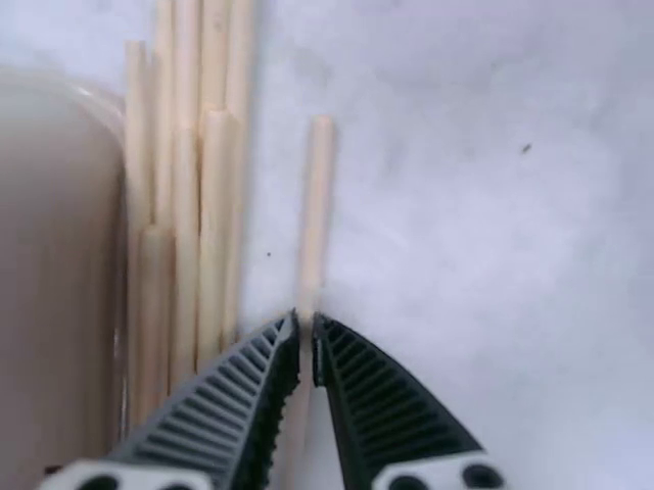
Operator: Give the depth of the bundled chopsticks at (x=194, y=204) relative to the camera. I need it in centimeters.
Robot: 11.9
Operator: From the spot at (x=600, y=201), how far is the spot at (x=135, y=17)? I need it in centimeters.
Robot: 12.1
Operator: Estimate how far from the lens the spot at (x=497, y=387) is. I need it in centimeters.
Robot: 13.5
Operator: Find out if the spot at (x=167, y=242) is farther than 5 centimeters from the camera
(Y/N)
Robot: Y
